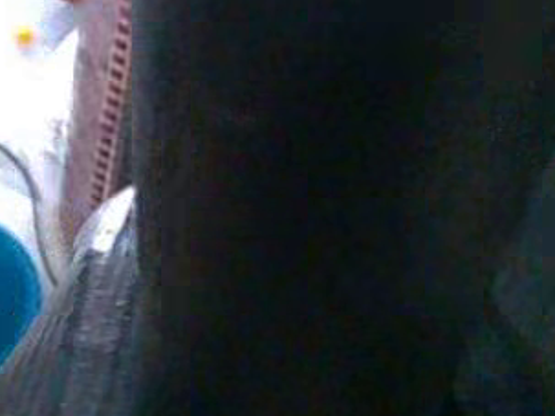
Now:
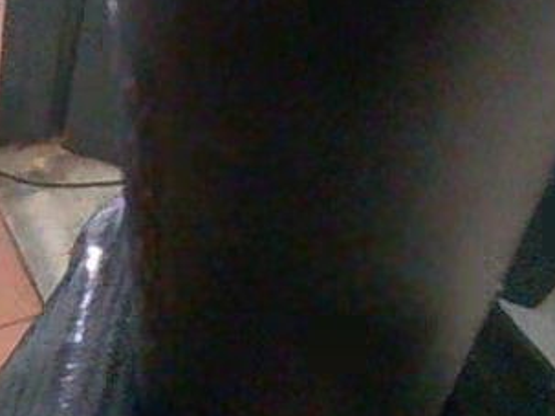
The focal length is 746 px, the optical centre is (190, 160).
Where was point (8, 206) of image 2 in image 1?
hidden
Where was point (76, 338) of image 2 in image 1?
on the gripper
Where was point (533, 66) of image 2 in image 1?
on the gripper
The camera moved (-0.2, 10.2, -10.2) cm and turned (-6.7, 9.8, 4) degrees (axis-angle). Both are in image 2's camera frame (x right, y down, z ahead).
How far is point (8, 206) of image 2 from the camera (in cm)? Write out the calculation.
Match in image 1: hidden, so can't triangulate
Estimated depth: about 109.3 cm
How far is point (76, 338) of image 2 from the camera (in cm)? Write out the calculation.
Match in image 1: it moves with the camera, so can't triangulate
Estimated depth: about 6.4 cm
